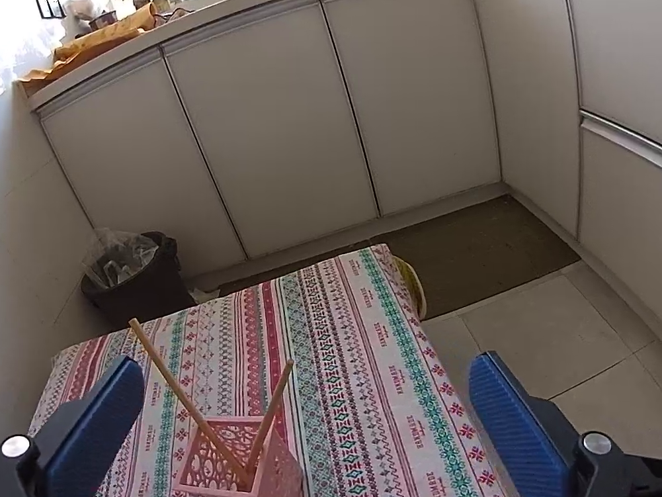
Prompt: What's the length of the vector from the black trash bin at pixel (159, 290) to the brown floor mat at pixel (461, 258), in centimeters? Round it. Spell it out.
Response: Seventy-seven centimetres

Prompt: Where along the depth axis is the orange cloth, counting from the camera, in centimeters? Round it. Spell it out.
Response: One hundred centimetres

